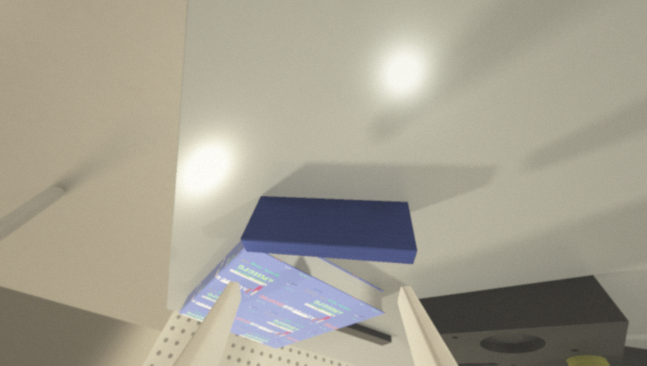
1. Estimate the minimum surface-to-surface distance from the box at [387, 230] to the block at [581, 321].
13.2 centimeters
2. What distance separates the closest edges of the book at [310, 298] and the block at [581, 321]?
3.8 centimeters
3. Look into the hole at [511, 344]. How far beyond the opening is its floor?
0.8 centimeters
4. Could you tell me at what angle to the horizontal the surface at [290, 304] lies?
0°
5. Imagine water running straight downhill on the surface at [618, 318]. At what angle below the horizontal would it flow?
88°
